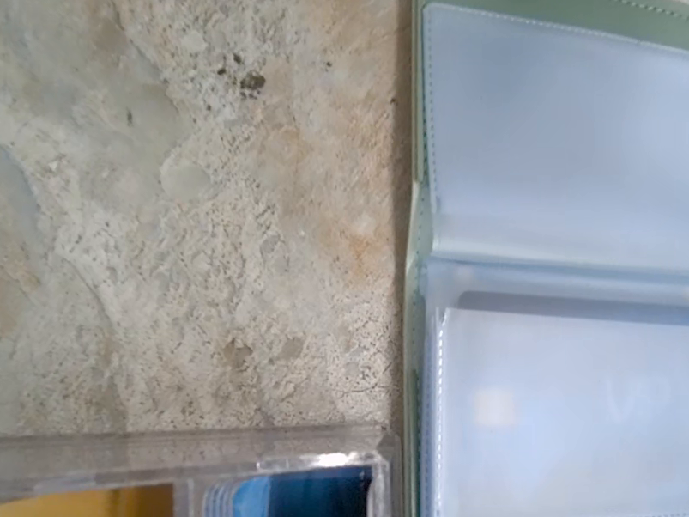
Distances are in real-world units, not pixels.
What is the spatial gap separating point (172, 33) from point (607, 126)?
0.373 ft

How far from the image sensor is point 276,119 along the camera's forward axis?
0.15 meters

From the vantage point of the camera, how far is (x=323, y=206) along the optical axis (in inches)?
5.86

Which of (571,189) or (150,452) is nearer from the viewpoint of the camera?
(150,452)

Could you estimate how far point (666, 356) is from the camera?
153 millimetres

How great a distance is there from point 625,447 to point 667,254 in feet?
0.17

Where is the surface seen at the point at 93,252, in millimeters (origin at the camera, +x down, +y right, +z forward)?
(0, -55, 134)

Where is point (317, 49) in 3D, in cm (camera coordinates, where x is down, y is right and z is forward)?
(-4.6, -0.6, 15.7)

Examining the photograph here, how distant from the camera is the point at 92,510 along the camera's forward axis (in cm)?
8.4

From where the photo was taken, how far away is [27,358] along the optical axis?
126mm

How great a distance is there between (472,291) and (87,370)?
91 mm

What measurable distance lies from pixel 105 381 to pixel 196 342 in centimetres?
2.1

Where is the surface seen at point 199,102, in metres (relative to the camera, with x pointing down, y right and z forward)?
(-0.032, -0.034, 0.147)

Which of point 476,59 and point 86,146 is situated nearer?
point 86,146

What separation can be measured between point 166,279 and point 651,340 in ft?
0.42

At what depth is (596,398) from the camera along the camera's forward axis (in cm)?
14.6

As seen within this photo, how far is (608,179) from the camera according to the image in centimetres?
16.2

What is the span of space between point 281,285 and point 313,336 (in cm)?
1.4

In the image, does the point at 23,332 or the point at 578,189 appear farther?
the point at 578,189

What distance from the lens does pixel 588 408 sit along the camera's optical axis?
0.14 metres

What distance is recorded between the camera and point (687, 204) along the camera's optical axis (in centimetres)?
16.8
